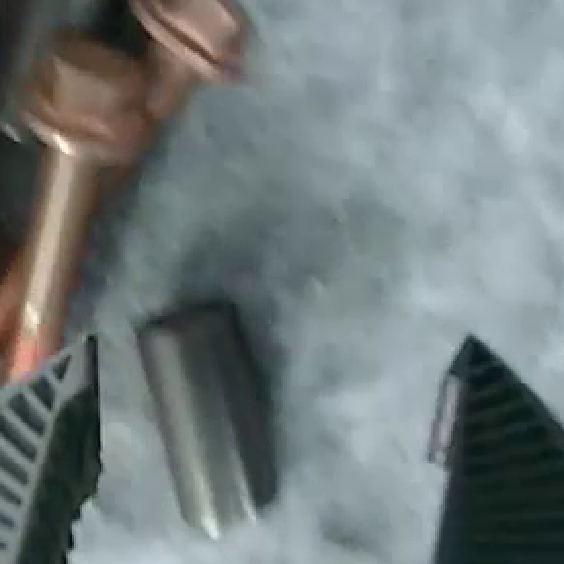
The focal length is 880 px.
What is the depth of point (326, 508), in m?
0.155
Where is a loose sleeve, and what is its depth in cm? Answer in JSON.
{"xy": [209, 418], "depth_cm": 15.0}
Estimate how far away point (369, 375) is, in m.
0.149
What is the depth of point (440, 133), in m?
0.139
